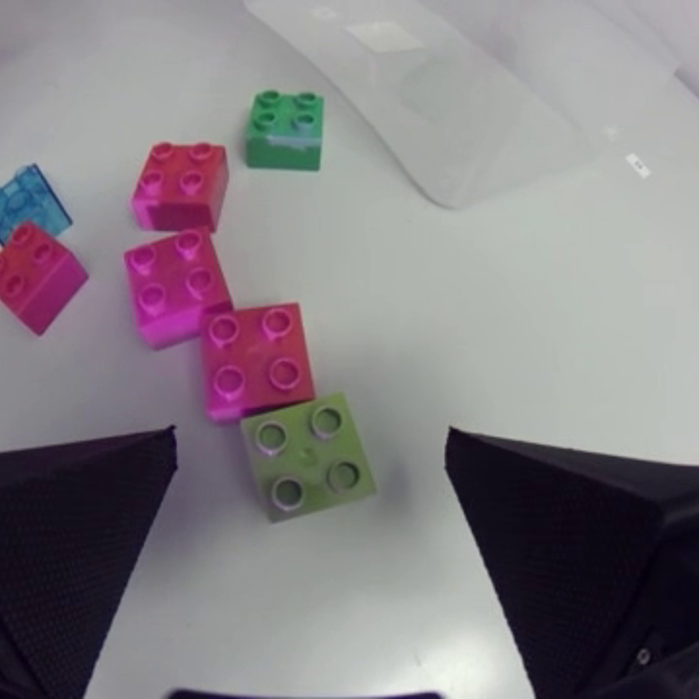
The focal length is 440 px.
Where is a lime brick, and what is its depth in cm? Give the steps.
Location: (317, 463)
Opposite edges: (253, 472), (359, 442)
Apparent size = sqrt((359 - 253)**2 + (472 - 442)**2) = 110 px
True size ~ 3.1 cm
Distance from the camera = focal length * true size / apparent size = 440 * 3.1 / 110 = 12.4 cm
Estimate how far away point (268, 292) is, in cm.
16.1
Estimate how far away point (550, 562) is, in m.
0.058
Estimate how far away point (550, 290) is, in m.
0.170
